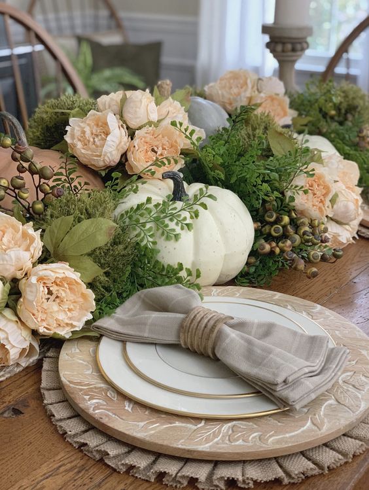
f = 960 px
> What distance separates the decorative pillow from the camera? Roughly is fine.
4.2 metres.
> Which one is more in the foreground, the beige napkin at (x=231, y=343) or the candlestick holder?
The beige napkin.
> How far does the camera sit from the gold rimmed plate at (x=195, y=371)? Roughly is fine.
1.1 metres.
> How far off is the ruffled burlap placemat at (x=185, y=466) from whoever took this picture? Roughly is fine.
1.0 metres.
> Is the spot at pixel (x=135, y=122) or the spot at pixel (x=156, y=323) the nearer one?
The spot at pixel (x=156, y=323).
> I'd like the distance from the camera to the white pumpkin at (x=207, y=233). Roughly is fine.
1.3 metres.
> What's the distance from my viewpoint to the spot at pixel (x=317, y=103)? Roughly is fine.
1.8 metres.
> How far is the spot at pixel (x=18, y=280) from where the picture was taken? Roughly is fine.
1.2 metres.
